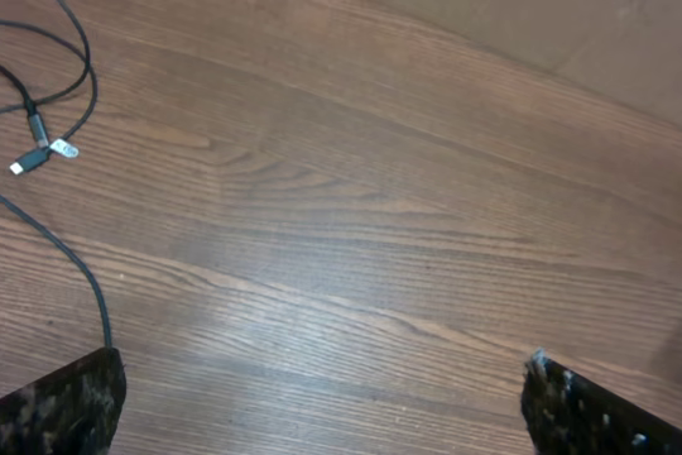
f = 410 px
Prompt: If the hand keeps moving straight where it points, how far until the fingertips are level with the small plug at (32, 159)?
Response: 25.6 centimeters

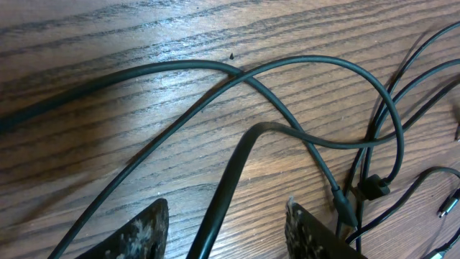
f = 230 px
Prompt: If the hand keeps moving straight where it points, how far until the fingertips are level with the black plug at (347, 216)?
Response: 5.8 centimeters

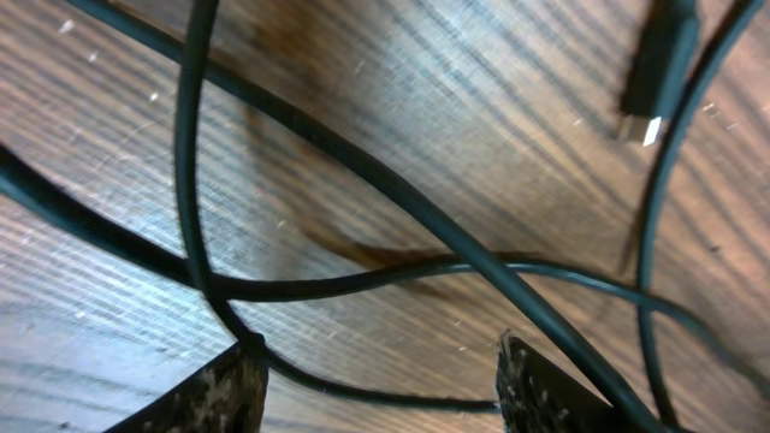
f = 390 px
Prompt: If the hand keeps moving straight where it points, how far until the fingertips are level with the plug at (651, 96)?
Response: 2.8 centimeters

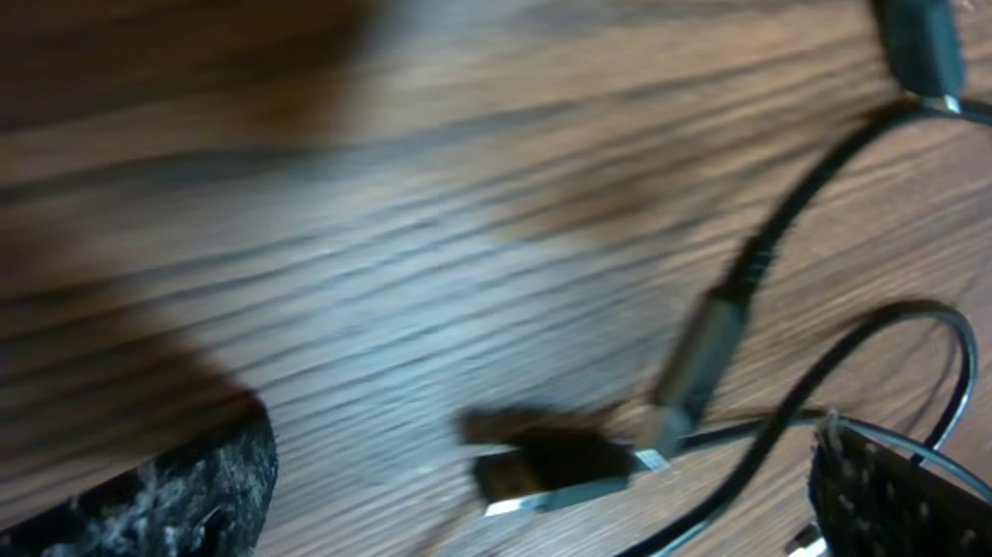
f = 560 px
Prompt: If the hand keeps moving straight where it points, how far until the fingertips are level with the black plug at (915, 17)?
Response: 3.8 centimeters

